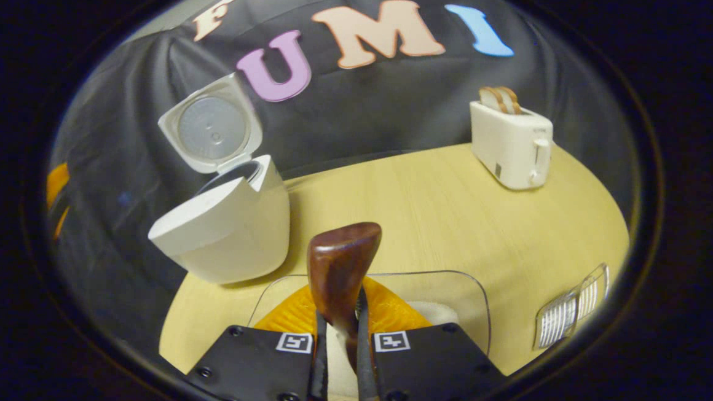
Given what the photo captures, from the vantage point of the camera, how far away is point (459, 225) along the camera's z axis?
1.017 feet

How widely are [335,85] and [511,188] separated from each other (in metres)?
0.576

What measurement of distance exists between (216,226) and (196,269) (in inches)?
5.47

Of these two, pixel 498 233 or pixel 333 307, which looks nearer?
pixel 333 307

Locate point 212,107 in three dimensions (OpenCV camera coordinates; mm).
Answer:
(-317, -239, 306)

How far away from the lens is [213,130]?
1.114 feet

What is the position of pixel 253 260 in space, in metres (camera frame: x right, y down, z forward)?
(-0.152, 0.101, 0.252)

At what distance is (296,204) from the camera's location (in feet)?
1.635

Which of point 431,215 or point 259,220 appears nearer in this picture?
point 259,220

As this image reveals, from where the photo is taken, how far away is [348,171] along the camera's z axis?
589mm

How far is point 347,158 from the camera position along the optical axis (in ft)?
2.284

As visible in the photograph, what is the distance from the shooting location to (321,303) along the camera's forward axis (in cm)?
8.3

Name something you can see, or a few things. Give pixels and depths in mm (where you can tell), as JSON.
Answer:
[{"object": "white toaster", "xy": [511, 137]}, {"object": "rice cooker", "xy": [229, 226], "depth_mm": 204}, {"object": "pale wooden table", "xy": [415, 209], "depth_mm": 375}, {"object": "dark wooden spoon", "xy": [342, 260], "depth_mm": 73}, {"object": "ribbed see-through holder", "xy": [570, 306]}]

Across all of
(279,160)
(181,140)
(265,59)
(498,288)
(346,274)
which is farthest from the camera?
(279,160)

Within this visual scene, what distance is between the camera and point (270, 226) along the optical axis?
0.267 meters

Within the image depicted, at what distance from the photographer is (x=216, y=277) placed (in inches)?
9.88

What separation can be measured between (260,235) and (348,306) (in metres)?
0.208

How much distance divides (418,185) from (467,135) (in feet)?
1.255
